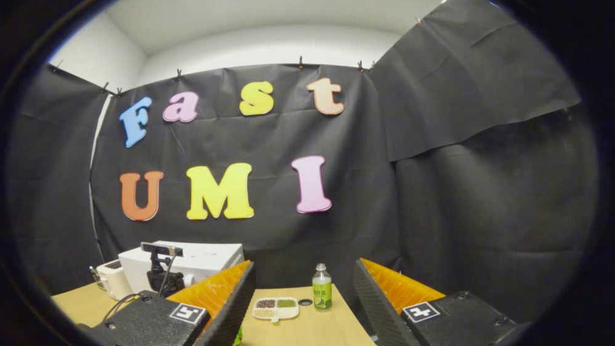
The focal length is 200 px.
The camera is separated from the spot at (249,328) by 39 centimetres.
From the lens, the spot at (207,275) is about 42 centimetres away.
The segment joining the spot at (154,202) and the spot at (289,83) has a length of 107 centimetres.
Measured in 3D, the distance from the spot at (207,275) to the spot at (315,40) is 190 centimetres.
The distance from the camera to the spot at (276,254) comes out to 82 centimetres.
The spot at (309,281) is at a depth of 80 centimetres.
By my estimate, the spot at (154,202) is 82 centimetres from the camera.
